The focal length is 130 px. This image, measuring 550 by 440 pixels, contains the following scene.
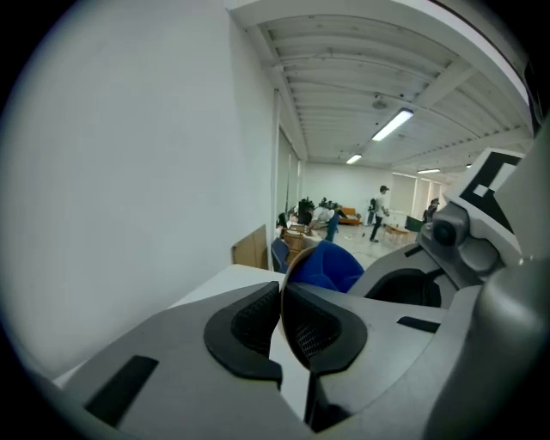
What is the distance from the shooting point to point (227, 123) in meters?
0.645

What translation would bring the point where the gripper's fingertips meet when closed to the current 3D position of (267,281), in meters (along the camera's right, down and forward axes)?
(-0.051, 0.194, 0.368)

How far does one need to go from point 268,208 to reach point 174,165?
1158 millimetres

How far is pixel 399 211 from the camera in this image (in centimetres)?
440.4

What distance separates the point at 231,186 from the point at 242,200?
17.2 cm

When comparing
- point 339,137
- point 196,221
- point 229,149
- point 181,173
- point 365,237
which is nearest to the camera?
point 181,173

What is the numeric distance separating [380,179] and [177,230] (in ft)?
20.410

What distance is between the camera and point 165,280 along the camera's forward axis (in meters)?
0.385

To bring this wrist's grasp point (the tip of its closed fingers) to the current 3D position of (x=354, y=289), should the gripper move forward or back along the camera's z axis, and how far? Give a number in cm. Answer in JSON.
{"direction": "back", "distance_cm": 2.1}

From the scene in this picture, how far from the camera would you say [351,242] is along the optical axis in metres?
3.409

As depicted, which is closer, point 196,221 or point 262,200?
point 196,221

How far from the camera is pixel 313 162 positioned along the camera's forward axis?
188.73 inches

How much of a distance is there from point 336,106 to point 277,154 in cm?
150.6

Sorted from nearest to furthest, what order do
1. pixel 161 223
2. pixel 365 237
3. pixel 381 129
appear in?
pixel 161 223 < pixel 381 129 < pixel 365 237

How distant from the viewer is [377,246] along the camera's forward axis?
123.94 inches

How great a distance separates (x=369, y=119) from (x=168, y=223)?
321.3 cm

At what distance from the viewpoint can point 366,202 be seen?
4.653 meters

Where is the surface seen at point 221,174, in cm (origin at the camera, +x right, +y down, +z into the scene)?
(-32.8, -25.0, 68.5)

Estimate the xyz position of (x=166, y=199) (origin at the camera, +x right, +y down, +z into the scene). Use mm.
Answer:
(-418, -70, 391)

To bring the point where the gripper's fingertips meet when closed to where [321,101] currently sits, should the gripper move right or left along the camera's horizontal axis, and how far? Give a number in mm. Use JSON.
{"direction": "right", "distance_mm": 696}

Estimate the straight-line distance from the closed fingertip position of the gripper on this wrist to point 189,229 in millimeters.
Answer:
573

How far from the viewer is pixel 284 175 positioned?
9.684 feet

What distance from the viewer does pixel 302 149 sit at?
3.962m

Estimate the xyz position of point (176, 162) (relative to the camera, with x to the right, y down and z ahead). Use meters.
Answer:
(-0.401, -0.219, 0.409)

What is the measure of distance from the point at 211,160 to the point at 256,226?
2.459 feet

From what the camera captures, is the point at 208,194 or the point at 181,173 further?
the point at 208,194

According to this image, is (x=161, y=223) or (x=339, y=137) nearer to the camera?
(x=161, y=223)
